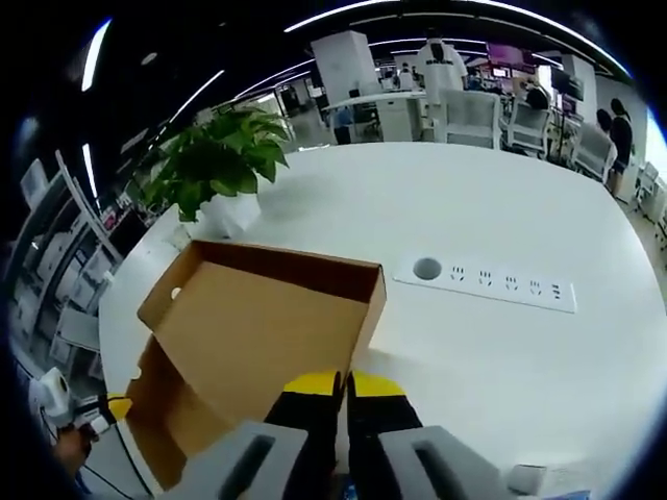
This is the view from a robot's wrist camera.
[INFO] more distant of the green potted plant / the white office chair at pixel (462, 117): white office chair
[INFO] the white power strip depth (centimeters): 26.5
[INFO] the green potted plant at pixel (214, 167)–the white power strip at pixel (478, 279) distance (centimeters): 51.3
